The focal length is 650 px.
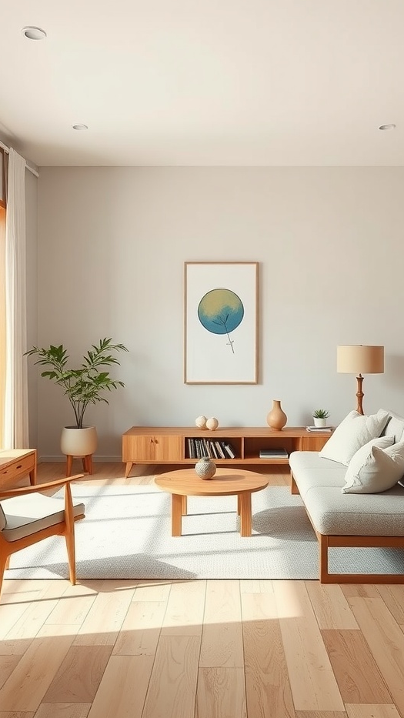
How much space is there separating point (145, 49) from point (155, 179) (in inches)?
104

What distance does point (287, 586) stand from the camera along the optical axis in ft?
10.6

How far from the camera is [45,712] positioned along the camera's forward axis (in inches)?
83.3

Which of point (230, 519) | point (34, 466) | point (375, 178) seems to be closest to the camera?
point (230, 519)

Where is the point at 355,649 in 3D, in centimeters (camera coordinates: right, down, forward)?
(61, 115, 257)

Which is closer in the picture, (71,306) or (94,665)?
(94,665)

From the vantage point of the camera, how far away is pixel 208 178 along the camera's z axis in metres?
6.46

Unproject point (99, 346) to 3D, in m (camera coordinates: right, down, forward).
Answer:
(-1.03, -0.12, 6.56)

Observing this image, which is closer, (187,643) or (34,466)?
(187,643)

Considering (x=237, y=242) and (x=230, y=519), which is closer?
(x=230, y=519)

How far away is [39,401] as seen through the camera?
659cm

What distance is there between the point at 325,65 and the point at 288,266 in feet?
8.40

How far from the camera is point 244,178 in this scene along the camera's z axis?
6460mm

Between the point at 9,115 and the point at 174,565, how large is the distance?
364cm

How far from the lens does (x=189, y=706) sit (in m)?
2.16

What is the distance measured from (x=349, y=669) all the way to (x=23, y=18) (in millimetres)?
3512

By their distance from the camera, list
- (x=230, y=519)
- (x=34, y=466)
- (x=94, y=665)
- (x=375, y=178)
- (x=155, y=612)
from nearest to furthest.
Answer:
(x=94, y=665), (x=155, y=612), (x=230, y=519), (x=34, y=466), (x=375, y=178)

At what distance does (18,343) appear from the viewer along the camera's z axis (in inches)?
225

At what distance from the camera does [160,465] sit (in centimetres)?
642

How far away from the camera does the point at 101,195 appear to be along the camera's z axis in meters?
6.52

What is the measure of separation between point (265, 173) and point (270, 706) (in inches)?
207

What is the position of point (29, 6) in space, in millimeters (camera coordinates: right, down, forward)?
(-890, -1820, 3365)

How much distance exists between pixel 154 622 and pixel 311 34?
3198mm
